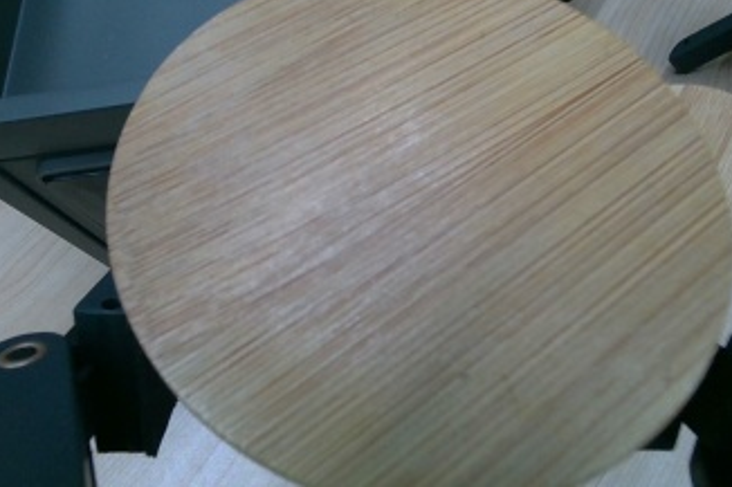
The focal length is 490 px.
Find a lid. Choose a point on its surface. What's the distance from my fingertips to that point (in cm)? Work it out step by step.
Where the fingertips would meet: pixel (356, 250), depth ≈ 11.4 cm
Lid: pixel (423, 218), depth ≈ 5.8 cm
Forward = object depth − fingertip depth = 5.8 − 11.4 = -5.6 cm
Right of the fingertips ≈ 0.3 cm
Down from the fingertips ≈ -0.7 cm
Distance = √(forward² + right² + down²) = √((-5.6)² + 0.3² + (-0.7)²) = 5.7 cm
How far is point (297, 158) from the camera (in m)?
0.062
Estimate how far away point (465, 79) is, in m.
0.066
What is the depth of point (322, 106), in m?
0.065
